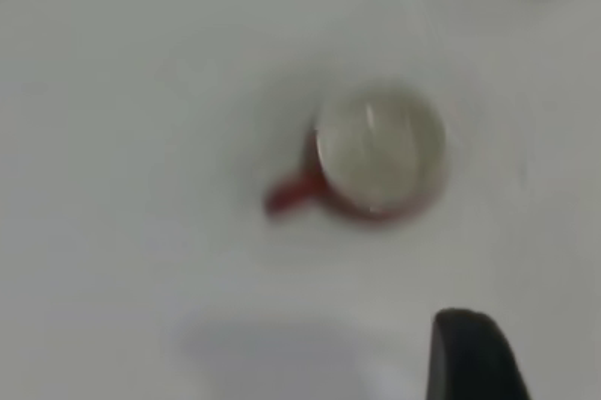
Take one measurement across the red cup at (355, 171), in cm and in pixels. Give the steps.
True size ≈ 8.2 cm
Endpoints: (355, 92), (355, 216)
Apparent size = 216 - 92 = 124 px
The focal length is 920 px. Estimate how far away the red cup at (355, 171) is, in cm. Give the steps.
Distance = focal length × true size / apparent size = 920 × 8.2 / 124 = 60.8 cm
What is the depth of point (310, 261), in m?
0.606
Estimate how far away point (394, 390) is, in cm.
58.9
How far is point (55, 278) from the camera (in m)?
0.606
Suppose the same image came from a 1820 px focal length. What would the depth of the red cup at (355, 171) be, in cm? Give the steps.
Distance = focal length × true size / apparent size = 1820 × 8.2 / 124 = 120.4 cm
